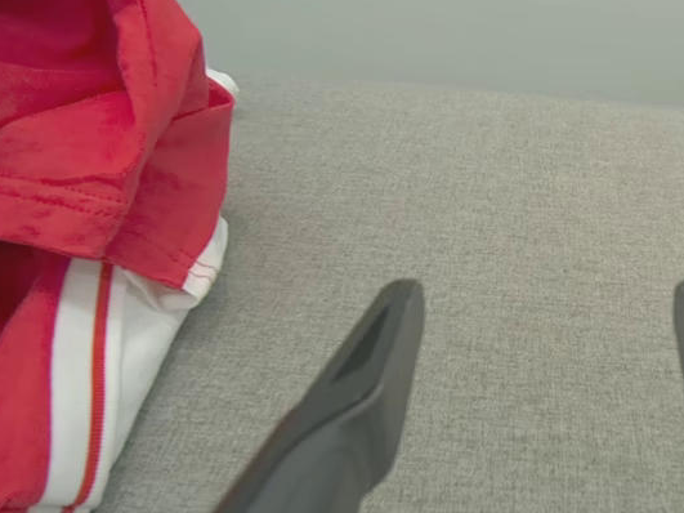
| further back: point (300, 92) or point (331, 465) | point (300, 92) |
| Euclidean point (627, 18)–point (416, 145) | 16.8 inches |
| lens-to-point (343, 382) distance | 3.4 inches |
| point (627, 18) depth from viewpoint | 24.8 inches |
| farther from lens, point (416, 145) or point (469, 191) | point (416, 145) |
| point (626, 177) range from camera | 12.0 inches |
| range point (343, 382) to point (469, 191) | 9.2 inches |
